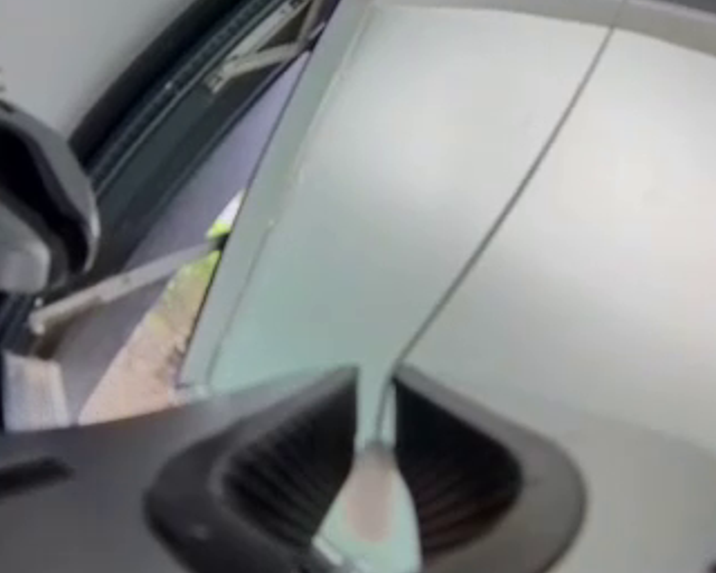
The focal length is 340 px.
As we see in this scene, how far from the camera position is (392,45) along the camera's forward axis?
1.224ft

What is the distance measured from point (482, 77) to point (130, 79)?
41.3cm

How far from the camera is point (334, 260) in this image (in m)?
0.425

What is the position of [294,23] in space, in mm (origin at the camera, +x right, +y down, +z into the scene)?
(-90, -345, 357)

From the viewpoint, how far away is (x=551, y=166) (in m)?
0.270

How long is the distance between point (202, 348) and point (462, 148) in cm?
50.9

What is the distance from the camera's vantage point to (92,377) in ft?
1.773

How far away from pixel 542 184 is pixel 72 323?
61.6 centimetres

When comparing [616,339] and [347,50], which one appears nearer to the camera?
[616,339]

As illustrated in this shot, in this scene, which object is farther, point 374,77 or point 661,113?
point 374,77

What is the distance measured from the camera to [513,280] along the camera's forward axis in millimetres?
298

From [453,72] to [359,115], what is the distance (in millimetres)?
137

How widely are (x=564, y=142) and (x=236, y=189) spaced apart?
459 millimetres

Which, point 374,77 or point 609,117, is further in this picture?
point 374,77

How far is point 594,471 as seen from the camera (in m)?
0.255

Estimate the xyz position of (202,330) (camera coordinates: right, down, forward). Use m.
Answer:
(-0.254, 0.078, 0.541)

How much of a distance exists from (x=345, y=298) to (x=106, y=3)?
1.519 feet

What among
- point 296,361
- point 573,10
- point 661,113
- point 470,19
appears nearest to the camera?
point 661,113

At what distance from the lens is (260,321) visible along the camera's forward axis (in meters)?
0.510

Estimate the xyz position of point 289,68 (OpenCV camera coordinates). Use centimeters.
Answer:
(-10.1, -30.5, 40.7)

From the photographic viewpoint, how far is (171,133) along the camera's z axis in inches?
13.76

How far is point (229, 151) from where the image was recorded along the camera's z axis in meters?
0.449

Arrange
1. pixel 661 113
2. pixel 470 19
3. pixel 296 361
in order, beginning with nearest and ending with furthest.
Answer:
pixel 661 113
pixel 470 19
pixel 296 361
